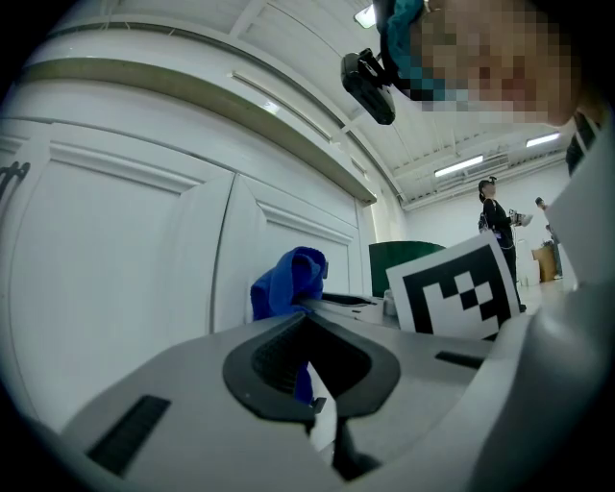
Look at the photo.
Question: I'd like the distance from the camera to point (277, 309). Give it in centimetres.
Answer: Approx. 10.8 cm.

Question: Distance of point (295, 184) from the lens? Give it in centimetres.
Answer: Approx. 23.5 cm.

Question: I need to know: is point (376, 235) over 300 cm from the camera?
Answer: No.

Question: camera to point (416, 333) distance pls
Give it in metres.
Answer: Approx. 0.061 m.

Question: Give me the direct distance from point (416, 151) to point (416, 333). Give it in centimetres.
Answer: Approx. 367.7 cm.

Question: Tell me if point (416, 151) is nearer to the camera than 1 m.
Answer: No.

